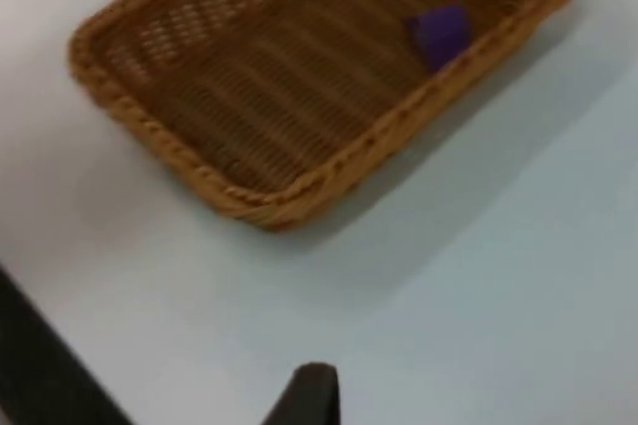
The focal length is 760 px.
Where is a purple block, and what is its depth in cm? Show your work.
Position in the image: (440, 30)
Edges: (417, 48), (467, 22)
Span in pixels = √((467 - 417)² + (48 - 22)²) = 56 px
True span ≈ 3.5 cm
Depth = focal length · true span / span in pixels = 760 · 3.5 / 56 = 47.5 cm
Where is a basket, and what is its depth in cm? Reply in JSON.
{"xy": [262, 65], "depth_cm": 50.6}
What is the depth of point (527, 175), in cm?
46.0
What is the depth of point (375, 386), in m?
0.388
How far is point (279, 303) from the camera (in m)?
0.414
